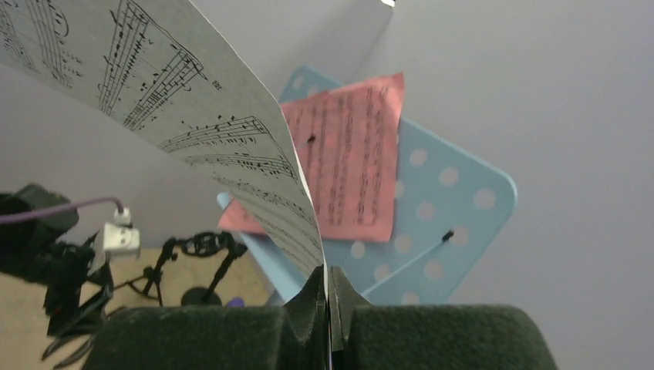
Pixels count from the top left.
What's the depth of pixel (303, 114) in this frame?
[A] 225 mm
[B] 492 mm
B
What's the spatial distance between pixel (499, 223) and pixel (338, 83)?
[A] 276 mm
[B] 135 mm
A
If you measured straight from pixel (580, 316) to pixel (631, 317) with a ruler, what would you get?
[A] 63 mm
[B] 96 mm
A
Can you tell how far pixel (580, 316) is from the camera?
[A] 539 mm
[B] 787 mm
A
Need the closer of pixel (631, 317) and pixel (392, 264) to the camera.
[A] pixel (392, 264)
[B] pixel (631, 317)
A
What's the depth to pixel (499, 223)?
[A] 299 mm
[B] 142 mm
A
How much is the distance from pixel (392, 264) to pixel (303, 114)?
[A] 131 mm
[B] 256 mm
B
